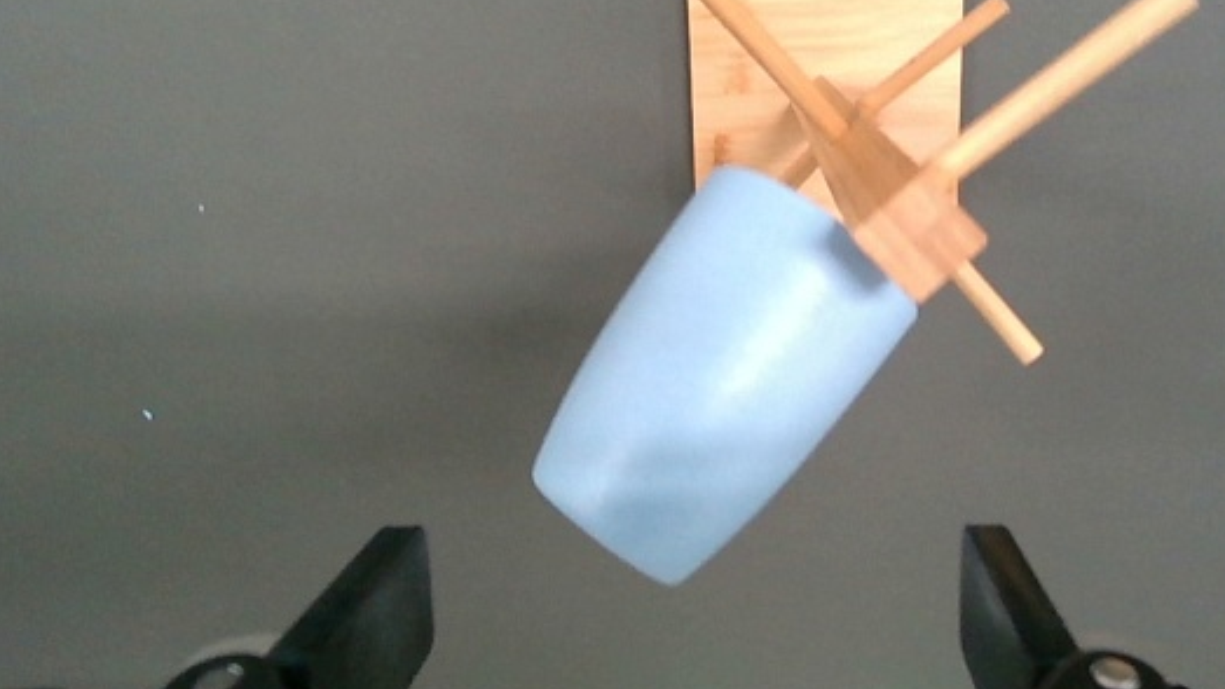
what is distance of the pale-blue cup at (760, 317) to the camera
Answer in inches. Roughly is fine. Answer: Around 10 inches.
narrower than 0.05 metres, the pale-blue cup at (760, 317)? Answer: No.
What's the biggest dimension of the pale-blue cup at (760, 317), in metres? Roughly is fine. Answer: Around 0.10 metres.
